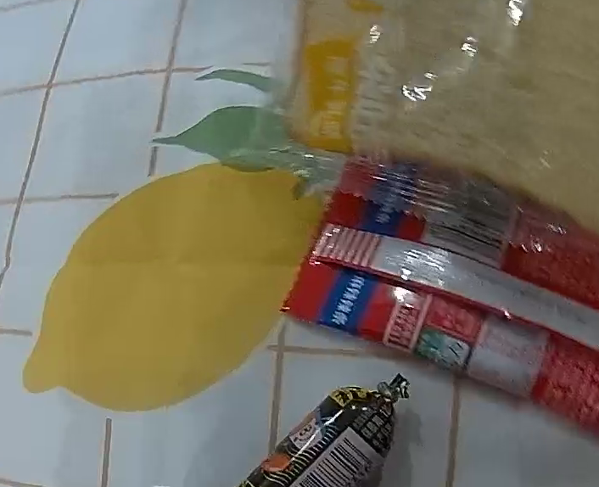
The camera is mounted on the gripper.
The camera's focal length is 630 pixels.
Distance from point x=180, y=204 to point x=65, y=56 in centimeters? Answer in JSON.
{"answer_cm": 8.8}
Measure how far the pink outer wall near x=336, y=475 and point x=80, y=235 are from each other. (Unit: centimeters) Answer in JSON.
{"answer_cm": null}
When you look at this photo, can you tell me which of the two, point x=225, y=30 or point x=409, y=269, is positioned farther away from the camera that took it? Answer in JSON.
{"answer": "point x=225, y=30"}
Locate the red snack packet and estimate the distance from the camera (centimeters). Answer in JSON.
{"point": [560, 349], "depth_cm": 15.4}
